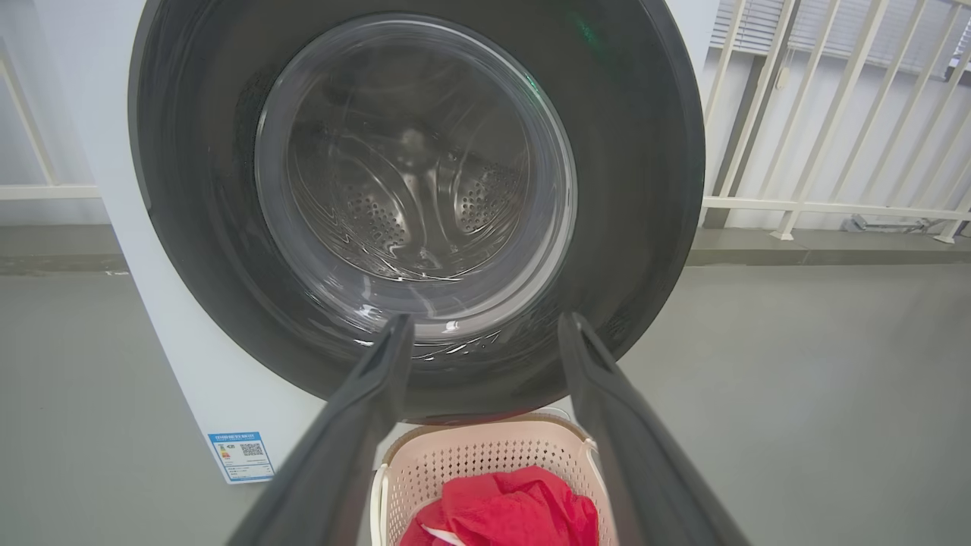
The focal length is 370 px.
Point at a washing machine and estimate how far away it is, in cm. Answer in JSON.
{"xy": [372, 160], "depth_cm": 38.8}
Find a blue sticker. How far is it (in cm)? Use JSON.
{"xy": [240, 450], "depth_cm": 49.1}
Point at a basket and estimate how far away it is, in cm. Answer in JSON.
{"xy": [440, 453], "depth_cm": 50.6}
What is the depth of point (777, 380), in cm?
81.3
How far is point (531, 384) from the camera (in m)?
0.402
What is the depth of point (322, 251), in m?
0.411
